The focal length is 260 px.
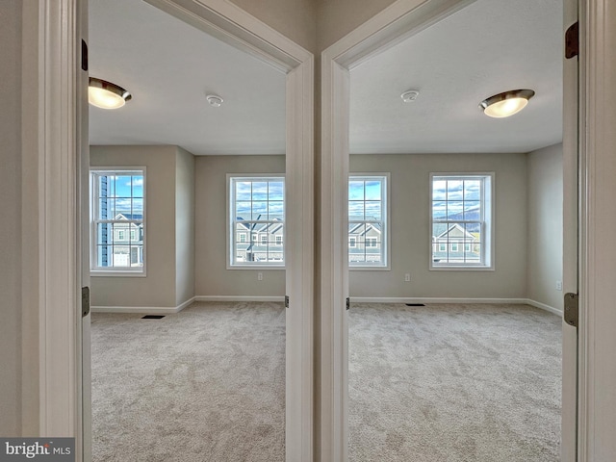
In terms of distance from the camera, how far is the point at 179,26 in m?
1.61

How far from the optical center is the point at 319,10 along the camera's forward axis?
1312 millimetres

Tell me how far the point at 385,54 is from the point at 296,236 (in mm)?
1599

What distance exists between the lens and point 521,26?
5.35 feet

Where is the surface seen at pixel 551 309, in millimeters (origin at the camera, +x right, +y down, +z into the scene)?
(3815, 1231, 4051)

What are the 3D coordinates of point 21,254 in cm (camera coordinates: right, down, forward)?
(-73, 6, 66)

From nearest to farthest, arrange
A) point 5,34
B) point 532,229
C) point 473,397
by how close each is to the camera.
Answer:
point 5,34 < point 473,397 < point 532,229

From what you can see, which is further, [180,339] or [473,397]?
[180,339]

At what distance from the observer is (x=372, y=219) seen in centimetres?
469

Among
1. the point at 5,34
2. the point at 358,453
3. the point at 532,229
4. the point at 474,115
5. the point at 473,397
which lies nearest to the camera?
the point at 5,34

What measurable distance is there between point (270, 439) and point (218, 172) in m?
4.08

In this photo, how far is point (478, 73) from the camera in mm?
2154

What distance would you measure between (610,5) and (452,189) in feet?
14.7

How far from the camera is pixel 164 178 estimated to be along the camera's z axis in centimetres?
405

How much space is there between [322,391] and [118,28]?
2.44 m

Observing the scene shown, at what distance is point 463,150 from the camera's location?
14.3ft

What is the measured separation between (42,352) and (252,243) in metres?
4.15

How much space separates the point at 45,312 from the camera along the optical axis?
660mm

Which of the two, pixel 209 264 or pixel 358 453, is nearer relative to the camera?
pixel 358 453

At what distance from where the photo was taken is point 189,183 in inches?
175

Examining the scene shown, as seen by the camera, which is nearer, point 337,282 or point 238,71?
point 337,282

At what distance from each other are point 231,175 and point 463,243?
14.3 ft

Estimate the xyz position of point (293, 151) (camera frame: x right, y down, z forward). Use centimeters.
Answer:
(-7, -38, 122)
